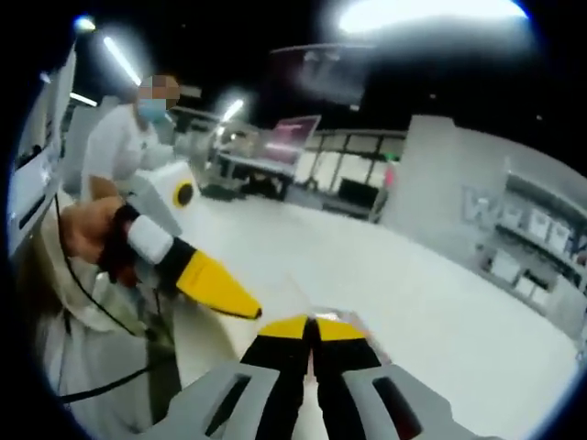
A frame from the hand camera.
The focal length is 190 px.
Query: Is the surface at (326, 158) less than 2 m out from the lens?
Result: no
Query: Along the camera's viewing axis, how much farther is the surface at (463, 214) than the surface at (342, 300), in metres? A rough figure will do.
Result: 1.63 m
Query: Quick one: depth of the surface at (241, 337), in metres? A rough figure will do.
Result: 0.13 m
Query: What's the spatial distance between the surface at (326, 158) and the surface at (349, 87), in metres? A rough figure will do.
Result: 3.28 m
Query: Let me know the depth of the surface at (349, 87). Answer in metres. A rough figure will do.
Result: 0.57 m
Query: distance camera the surface at (432, 152)
Answer in metres. A rough figure will do.
Result: 2.26 m
Query: I want to know how far the surface at (342, 221) is from the camera. Answer in metres. A rough figure will do.
Result: 0.89 m
Query: Determine the distance from the surface at (463, 214) to the surface at (241, 337). Answer in metres. A rough figure will do.
Result: 2.71 m
